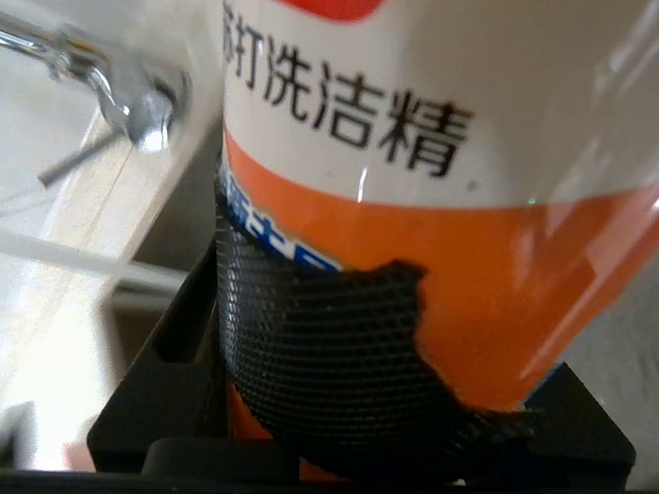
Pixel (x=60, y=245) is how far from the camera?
That's 549 millimeters.

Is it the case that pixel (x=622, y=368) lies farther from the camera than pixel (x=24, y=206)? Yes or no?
no

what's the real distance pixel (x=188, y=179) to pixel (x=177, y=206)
Roughly 34 millimeters in a straight line.

